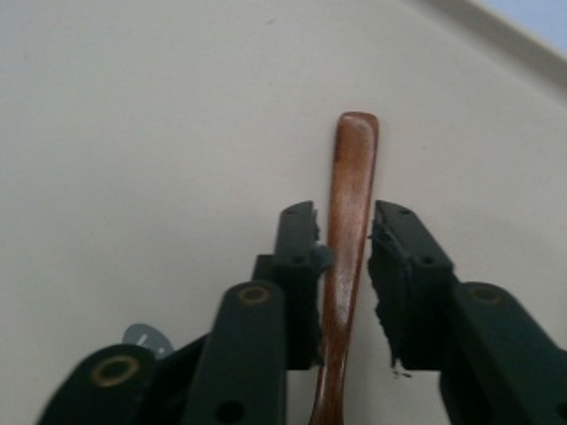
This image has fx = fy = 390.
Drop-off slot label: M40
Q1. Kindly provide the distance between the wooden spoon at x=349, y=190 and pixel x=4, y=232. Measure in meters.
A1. 0.150

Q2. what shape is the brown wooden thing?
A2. It's long and thin with a rounded, slightly wider end.

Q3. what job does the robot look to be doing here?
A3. It looks to be grasping a brown wooden utensil with its gripper.

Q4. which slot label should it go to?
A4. Slot M40

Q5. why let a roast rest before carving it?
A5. Resting helps the meat hold on to its juices when it's cut.

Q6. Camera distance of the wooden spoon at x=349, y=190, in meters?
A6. 0.138

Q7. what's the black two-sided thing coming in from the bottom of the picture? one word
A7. Gripper

